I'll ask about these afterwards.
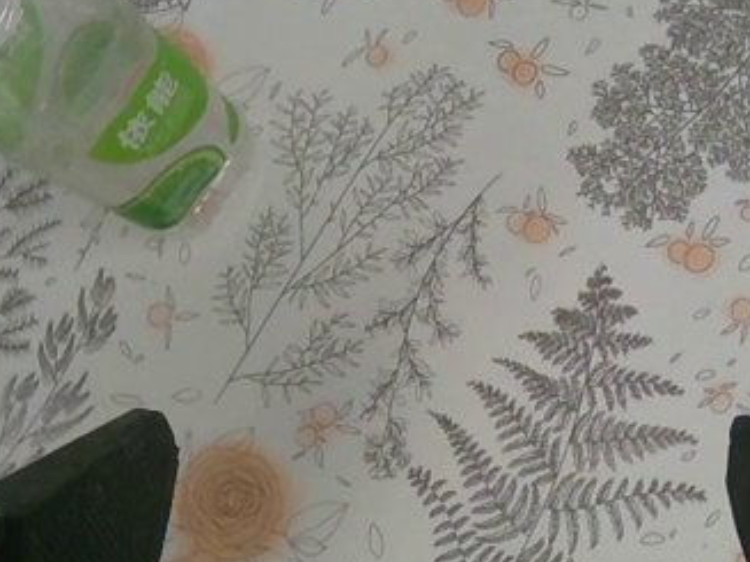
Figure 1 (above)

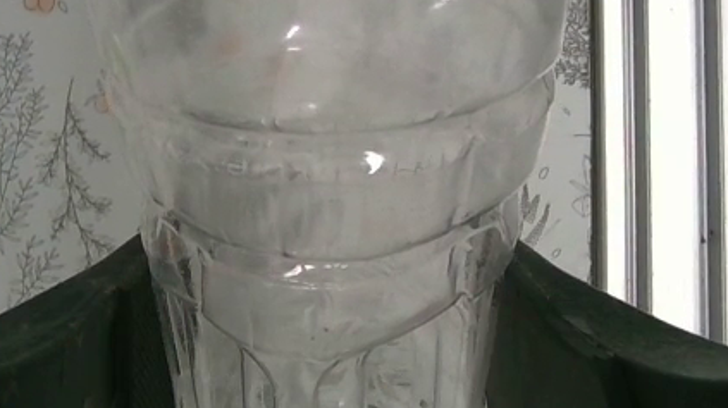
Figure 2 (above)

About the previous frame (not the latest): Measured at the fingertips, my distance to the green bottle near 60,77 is 6.4 in.
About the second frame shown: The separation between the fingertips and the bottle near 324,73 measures 2.8 in.
